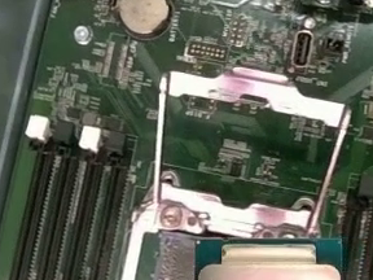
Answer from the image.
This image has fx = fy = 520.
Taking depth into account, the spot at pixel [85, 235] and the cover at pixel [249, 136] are 75 millimetres apart.
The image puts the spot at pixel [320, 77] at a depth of 204 millimetres.
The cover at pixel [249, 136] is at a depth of 207 millimetres.
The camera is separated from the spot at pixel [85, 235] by 210 millimetres.
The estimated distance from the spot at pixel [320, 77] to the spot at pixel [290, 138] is 28 millimetres.
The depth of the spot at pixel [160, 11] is 205 millimetres.
